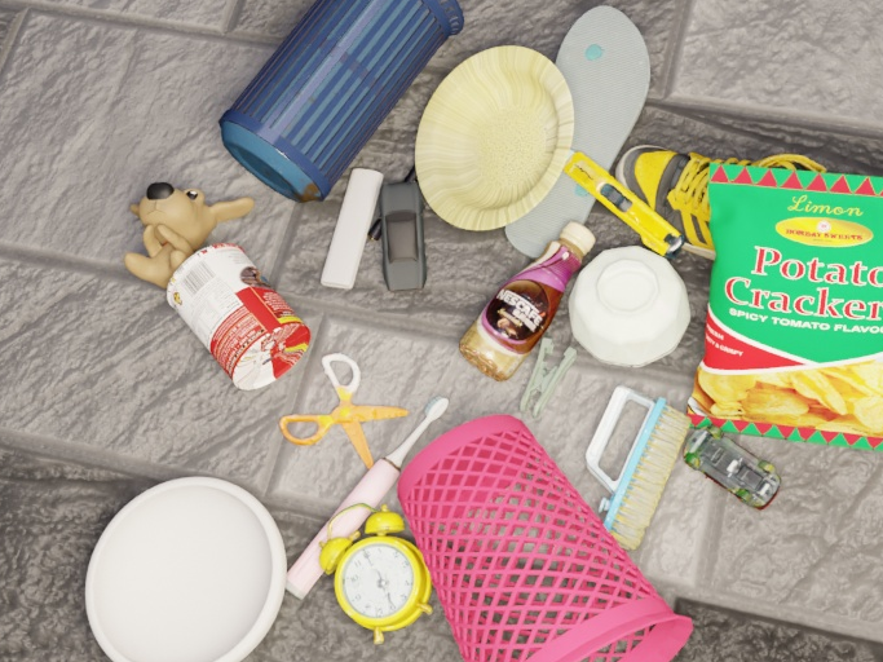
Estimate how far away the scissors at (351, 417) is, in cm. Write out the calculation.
Opposite edges: (349, 356), (289, 442)
Physical size across the view ~ 9.9 cm
Size in the image = sqrt((349 - 289)**2 + (442 - 356)**2) = 105 px
Focal length ~ 1190 px
Distance = focal length * physical size / size in the image = 1190 * 9.9 / 105 = 112.2 cm
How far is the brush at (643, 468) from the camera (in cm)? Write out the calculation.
Opposite edges: (664, 398), (607, 530)
Physical size across the view ~ 12.8 cm
Size in the image = sqrt((664 - 607)**2 + (530 - 398)**2) = 144 px
Distance = focal length * physical size / size in the image = 1190 * 12.8 / 144 = 105.8 cm
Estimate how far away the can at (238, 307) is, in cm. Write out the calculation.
Opposite edges: (187, 258), (286, 373)
Physical size across the view ~ 14.5 cm
Size in the image = sqrt((286 - 187)**2 + (373 - 258)**2) = 152 px
Distance = focal length * physical size / size in the image = 1190 * 14.5 / 152 = 113.5 cm
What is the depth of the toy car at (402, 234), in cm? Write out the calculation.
Opposite edges: (399, 181), (404, 290)
Physical size across the view ~ 10.7 cm
Size in the image = sqrt((404 - 399)**2 + (290 - 181)**2) = 109 px
Distance = focal length * physical size / size in the image = 1190 * 10.7 / 109 = 116.8 cm
